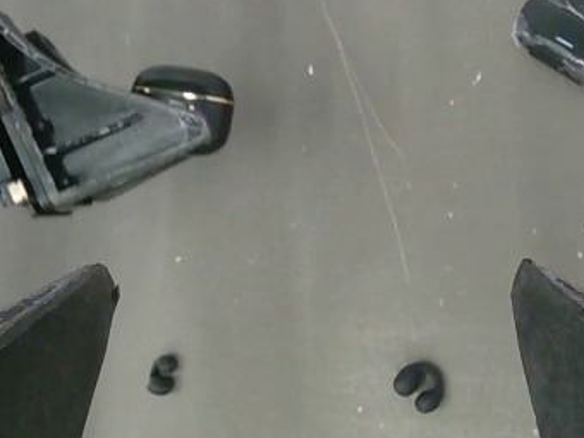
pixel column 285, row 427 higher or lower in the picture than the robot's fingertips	lower
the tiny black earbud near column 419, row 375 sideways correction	right by 5.2 centimetres
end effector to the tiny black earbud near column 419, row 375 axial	7.4 centimetres
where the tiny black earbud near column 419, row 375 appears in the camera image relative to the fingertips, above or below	below
